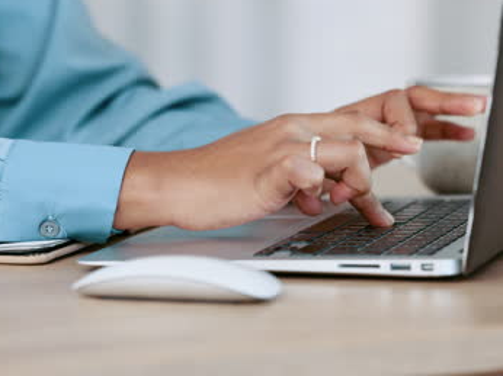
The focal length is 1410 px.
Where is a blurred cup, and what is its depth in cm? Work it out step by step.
Pixel: (451, 154)
Opposite edges: (444, 193), (464, 76)
Apparent size = sqrt((464 - 444)^2 + (193 - 76)^2) = 119 px
True size: about 9.4 cm
Depth = focal length * true size / apparent size = 1410 * 9.4 / 119 = 111.4 cm
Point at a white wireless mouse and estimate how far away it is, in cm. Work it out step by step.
Pixel: (180, 280)
Opposite edges: (76, 282), (279, 282)
Apparent size = 279 - 76 = 203 px
True size: about 10.3 cm
Depth = focal length * true size / apparent size = 1410 * 10.3 / 203 = 71.5 cm
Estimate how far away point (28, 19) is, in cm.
122.1
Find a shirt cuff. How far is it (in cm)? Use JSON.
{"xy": [60, 192], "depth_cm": 88.6}
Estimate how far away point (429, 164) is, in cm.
112.2
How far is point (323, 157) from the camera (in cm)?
84.3
